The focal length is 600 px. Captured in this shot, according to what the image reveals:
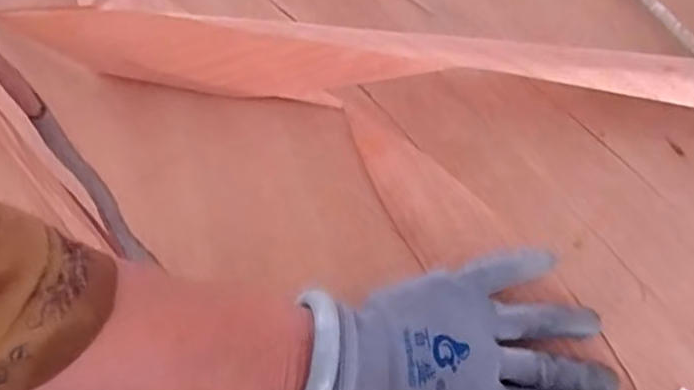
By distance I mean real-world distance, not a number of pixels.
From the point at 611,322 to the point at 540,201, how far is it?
8.5cm

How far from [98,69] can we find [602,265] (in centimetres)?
34.9

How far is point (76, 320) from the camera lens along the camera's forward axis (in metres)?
0.258

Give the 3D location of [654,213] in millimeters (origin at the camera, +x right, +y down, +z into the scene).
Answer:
(198, 12, 376)

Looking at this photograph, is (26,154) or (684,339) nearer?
(684,339)

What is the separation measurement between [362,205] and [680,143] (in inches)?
8.52

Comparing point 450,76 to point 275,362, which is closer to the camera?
point 275,362

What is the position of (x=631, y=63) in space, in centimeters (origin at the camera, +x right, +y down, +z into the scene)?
(18.6, -8.6, 37.8)

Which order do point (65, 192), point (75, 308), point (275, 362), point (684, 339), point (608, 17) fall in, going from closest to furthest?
point (75, 308)
point (275, 362)
point (684, 339)
point (65, 192)
point (608, 17)

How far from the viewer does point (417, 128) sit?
40.2 cm

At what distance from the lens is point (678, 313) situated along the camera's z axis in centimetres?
35.5

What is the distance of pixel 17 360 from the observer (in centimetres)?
25.0

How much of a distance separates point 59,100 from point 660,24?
1.383 feet

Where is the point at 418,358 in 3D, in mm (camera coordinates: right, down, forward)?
(37, 85, 314)

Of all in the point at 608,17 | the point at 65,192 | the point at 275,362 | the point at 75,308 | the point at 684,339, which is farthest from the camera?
the point at 608,17

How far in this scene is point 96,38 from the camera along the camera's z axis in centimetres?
39.1

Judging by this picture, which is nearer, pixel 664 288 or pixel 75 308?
pixel 75 308

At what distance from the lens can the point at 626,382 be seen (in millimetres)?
343

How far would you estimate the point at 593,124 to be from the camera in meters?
0.396

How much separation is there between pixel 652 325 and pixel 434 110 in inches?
7.57

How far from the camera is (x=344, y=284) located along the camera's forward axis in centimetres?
36.0

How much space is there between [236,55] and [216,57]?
13 mm

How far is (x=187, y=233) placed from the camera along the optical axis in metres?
0.385
